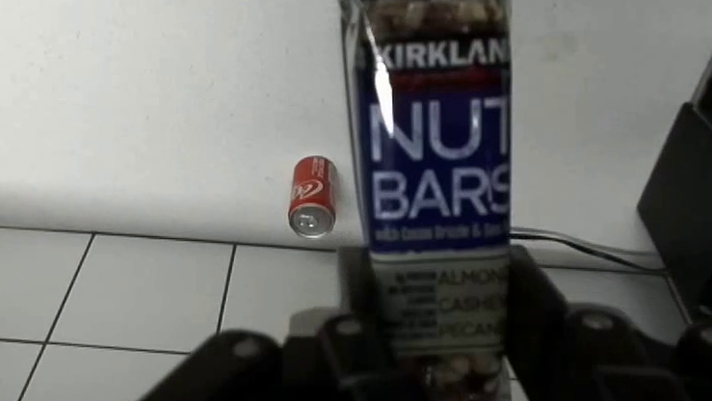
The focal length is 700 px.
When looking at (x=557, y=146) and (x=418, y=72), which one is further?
(x=557, y=146)

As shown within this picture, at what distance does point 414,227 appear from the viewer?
147 mm

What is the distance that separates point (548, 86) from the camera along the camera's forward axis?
84.2 centimetres

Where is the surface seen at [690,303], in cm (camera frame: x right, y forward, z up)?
(36.5, 79.9, -11.3)

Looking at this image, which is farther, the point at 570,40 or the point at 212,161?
the point at 212,161

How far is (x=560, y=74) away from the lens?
0.834m

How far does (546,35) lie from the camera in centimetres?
80.3

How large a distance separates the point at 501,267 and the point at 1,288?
88.4cm

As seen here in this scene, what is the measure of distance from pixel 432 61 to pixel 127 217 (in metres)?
0.893

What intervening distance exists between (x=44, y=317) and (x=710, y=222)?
776 mm

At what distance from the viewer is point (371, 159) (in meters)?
0.144

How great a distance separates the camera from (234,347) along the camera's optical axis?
11.9 cm

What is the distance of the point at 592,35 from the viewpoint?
804 millimetres

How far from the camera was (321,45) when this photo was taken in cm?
80.6

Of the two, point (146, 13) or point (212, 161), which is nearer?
point (146, 13)

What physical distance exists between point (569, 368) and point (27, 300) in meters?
0.879

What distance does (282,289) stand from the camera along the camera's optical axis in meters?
0.929

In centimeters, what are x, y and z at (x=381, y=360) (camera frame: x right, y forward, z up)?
(0.4, 11.5, -2.6)

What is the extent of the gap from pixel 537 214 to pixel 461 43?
85.6 centimetres

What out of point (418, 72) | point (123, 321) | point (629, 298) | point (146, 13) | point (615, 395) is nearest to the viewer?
point (615, 395)

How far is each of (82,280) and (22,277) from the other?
0.261 ft

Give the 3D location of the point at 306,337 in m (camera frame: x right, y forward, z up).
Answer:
(-0.009, 0.133, -0.026)

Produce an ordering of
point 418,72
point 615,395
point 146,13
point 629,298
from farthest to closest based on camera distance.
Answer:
point 629,298
point 146,13
point 418,72
point 615,395
